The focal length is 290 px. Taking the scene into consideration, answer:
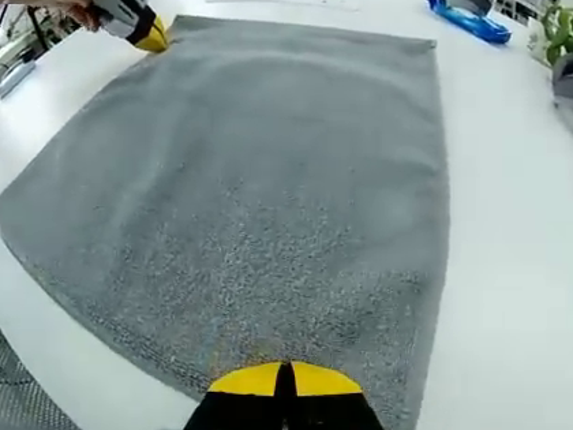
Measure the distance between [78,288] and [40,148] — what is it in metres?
0.198

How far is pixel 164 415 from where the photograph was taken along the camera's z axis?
0.103m

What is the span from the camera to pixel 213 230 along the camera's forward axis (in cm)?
15.5

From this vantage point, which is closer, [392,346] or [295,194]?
[392,346]

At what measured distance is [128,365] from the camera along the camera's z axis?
11.6cm

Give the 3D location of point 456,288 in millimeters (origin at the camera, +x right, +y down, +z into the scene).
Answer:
(92, 38, 133)

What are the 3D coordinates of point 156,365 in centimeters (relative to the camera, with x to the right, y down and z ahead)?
(-6.3, 7.2, 11.6)

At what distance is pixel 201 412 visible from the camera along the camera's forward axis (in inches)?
2.56

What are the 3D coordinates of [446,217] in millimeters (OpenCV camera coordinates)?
(97, 0, 157)

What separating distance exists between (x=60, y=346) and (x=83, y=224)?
8.3 cm

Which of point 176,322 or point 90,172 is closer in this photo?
point 176,322

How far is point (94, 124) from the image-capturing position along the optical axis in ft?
0.729

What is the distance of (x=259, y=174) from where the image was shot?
0.175 m

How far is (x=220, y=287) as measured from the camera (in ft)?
0.453

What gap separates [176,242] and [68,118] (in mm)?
238

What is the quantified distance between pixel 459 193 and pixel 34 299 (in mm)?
295

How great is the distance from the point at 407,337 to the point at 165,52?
0.366m

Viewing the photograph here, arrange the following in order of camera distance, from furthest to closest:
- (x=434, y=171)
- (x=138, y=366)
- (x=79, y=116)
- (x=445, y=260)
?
(x=79, y=116)
(x=434, y=171)
(x=445, y=260)
(x=138, y=366)

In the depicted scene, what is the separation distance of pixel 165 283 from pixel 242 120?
0.419ft

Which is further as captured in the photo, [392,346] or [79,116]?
[79,116]

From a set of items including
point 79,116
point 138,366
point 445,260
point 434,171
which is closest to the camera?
point 138,366

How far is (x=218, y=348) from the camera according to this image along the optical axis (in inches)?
4.77

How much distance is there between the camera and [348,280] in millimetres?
138
